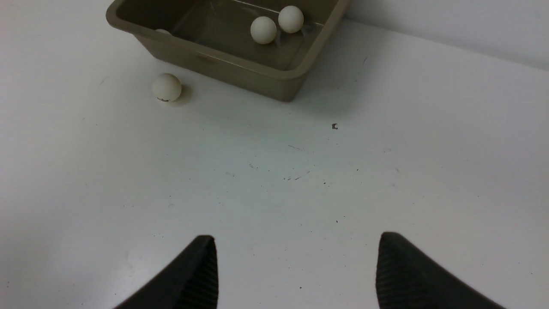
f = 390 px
* **the plain ball at pixel (166,84) physical width:** 3.9 cm
* **est. distance the plain ball at pixel (166,84) to the table tennis ball at pixel (263,26):** 16.9 cm
